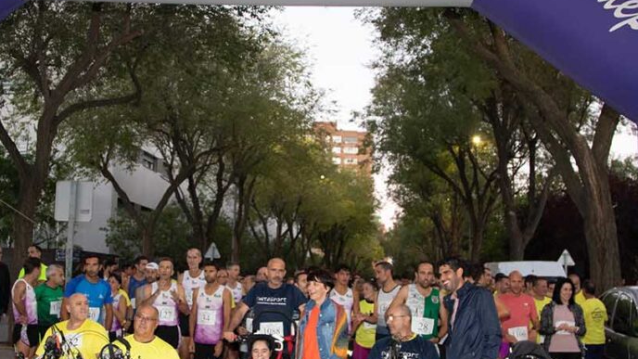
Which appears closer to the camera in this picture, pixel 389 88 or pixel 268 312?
pixel 268 312

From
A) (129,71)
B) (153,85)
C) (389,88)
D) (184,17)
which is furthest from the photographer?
(389,88)

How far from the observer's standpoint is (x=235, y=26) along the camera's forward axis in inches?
752

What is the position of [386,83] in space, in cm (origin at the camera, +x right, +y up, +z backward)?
(253, 362, -3174)

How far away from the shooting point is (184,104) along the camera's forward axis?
30.5 metres

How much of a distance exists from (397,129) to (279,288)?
26.3 m

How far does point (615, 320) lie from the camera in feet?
44.6

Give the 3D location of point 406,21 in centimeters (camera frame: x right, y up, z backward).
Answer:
(196, 356, -1898)

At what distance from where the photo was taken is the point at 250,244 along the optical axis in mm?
54691

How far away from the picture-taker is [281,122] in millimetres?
34022

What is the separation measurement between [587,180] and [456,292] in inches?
437

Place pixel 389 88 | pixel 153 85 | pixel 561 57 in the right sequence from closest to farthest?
1. pixel 561 57
2. pixel 153 85
3. pixel 389 88

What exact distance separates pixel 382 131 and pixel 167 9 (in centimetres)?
1975

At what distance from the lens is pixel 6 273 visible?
35.6ft

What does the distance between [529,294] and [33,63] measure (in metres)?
12.1

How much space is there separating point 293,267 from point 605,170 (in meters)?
45.0

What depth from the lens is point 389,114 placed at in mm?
36069

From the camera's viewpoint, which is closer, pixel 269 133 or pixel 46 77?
pixel 46 77

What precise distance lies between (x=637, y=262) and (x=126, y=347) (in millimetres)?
40289

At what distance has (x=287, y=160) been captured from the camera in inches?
1446

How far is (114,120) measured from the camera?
30.2 meters

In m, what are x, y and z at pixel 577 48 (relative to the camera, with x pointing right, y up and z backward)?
(2.25, 1.14, -7.43)

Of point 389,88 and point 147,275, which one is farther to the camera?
point 389,88
